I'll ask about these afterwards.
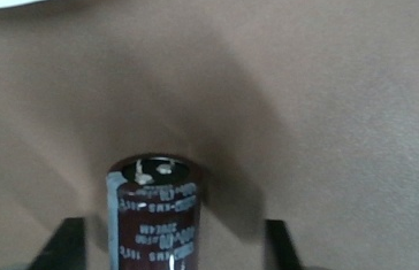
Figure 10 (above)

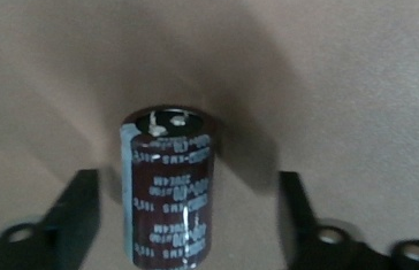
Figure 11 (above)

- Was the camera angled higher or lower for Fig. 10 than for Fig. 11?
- higher
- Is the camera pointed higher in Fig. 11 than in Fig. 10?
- no
